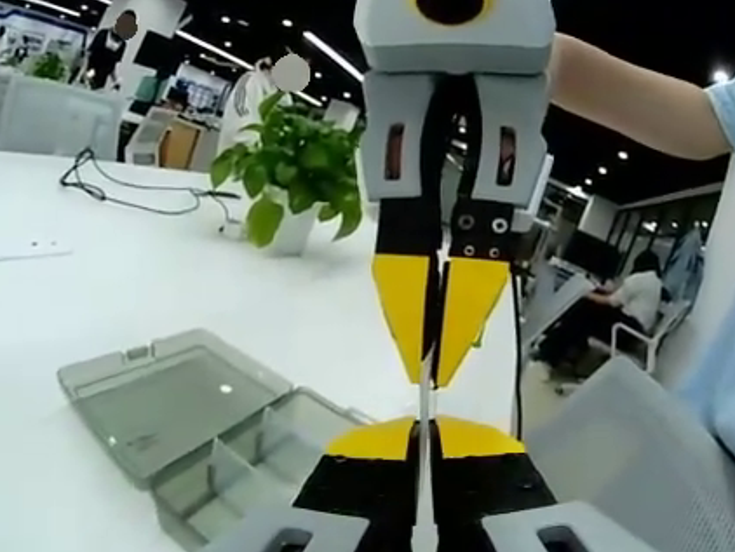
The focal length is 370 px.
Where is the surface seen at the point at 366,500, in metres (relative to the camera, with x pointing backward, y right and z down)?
(-0.070, -0.002, 0.049)

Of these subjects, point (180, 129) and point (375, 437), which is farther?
point (180, 129)

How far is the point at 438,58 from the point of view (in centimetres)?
12.8

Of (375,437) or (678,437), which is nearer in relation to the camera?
(375,437)

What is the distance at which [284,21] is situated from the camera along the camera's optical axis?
13.926 feet

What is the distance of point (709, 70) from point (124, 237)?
4.154 meters

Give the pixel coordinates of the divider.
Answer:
(427, 401)

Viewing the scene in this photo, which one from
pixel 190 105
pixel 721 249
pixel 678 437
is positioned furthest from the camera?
pixel 190 105

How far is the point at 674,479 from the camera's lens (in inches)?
6.61

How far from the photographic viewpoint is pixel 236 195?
41.05 inches

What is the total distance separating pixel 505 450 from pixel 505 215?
80 millimetres

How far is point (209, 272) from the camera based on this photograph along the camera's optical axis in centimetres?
52.8

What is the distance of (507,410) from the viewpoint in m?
0.449

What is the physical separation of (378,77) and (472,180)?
0.210 feet

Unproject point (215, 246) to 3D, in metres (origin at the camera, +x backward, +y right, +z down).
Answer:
(-0.638, -0.283, -0.051)

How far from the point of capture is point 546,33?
101 millimetres

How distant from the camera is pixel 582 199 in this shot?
5.067 metres

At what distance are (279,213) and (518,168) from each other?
0.587m
